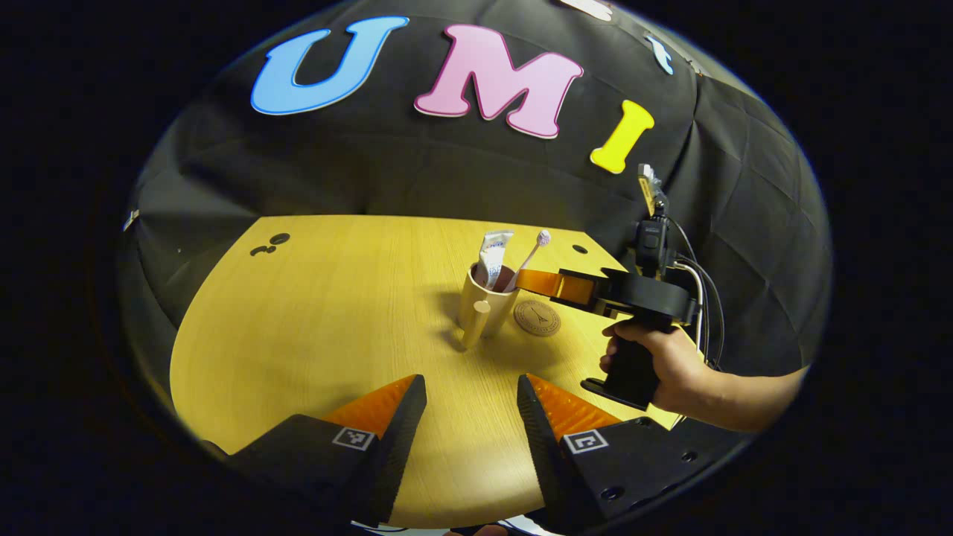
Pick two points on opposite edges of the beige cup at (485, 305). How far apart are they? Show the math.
True size: about 7.4 cm
Edge pixels: (460, 302), (511, 310)
Size in pixels = sqrt((511 - 460)^2 + (310 - 302)^2) = 52 px
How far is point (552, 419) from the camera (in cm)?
8.8
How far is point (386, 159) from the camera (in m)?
0.449
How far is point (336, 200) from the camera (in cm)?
50.4
